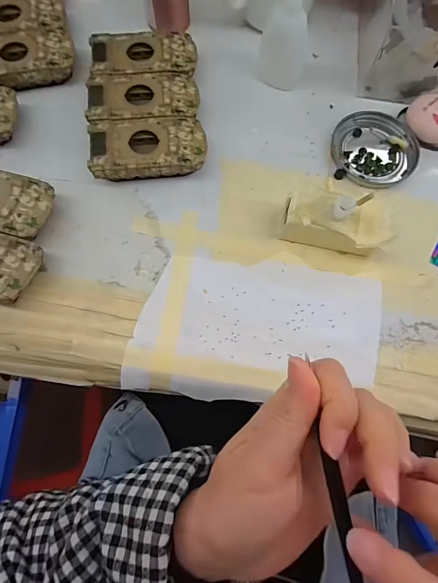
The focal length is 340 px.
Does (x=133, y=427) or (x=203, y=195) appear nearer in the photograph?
(x=203, y=195)

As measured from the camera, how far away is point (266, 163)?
311 millimetres

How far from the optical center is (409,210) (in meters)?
0.30

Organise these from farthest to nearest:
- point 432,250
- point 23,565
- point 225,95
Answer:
1. point 225,95
2. point 432,250
3. point 23,565

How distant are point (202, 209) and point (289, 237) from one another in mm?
79

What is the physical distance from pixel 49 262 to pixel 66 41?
0.721ft

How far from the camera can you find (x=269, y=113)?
1.072 feet

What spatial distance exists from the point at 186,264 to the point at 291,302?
91mm

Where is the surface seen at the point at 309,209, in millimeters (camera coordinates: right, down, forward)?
(69, -63, 258)

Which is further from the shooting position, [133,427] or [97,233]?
[133,427]

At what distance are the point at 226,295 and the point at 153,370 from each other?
80mm

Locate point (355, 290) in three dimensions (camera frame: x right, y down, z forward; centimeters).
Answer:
(11.1, -0.1, 27.8)

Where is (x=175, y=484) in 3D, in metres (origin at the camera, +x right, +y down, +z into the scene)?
(-0.024, 0.108, 0.198)

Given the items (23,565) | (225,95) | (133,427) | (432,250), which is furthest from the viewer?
(133,427)

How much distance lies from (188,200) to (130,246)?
63 mm

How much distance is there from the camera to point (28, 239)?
0.880 feet

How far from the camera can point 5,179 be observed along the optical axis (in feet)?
0.90

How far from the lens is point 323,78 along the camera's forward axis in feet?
1.12

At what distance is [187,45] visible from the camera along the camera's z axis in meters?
0.32

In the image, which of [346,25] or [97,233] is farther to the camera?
[346,25]

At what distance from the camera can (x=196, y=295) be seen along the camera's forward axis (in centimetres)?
27.4

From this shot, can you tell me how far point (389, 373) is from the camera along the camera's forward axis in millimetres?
261

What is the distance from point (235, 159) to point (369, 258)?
0.487 feet
